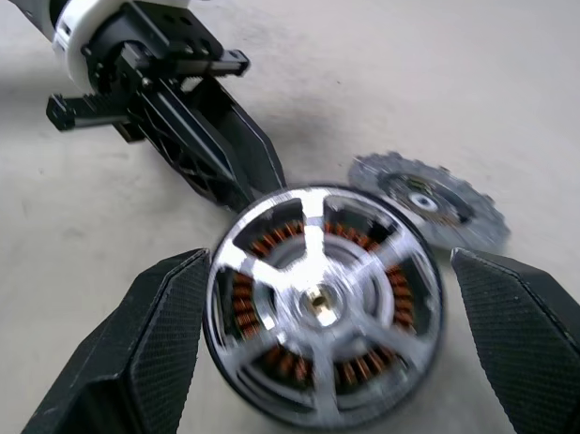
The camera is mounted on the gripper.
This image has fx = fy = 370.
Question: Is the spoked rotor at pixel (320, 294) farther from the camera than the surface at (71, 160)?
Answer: No.

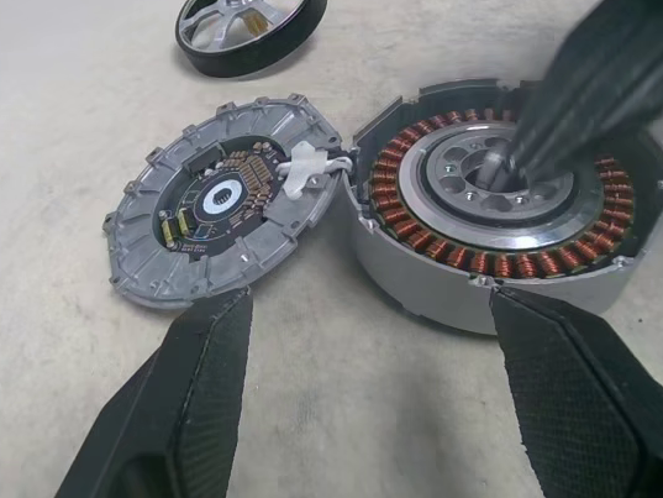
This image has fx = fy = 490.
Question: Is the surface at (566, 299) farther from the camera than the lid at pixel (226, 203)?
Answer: No.

